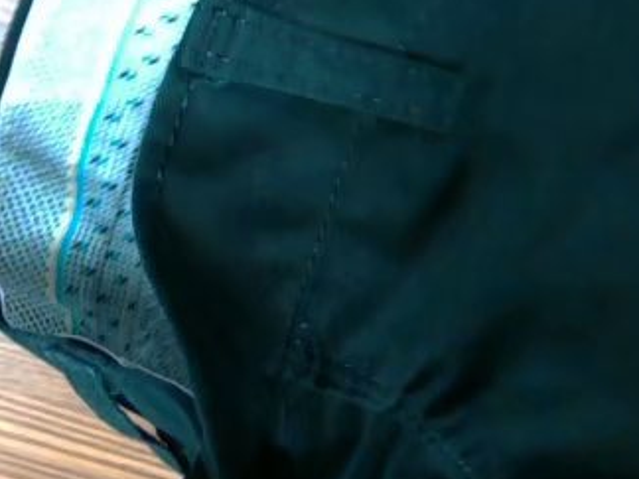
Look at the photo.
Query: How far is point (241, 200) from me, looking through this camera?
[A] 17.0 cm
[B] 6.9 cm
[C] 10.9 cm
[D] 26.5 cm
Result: A
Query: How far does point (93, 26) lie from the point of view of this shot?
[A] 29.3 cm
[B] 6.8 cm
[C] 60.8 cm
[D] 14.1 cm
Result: D
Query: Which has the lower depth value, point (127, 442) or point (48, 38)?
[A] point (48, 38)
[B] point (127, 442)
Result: A
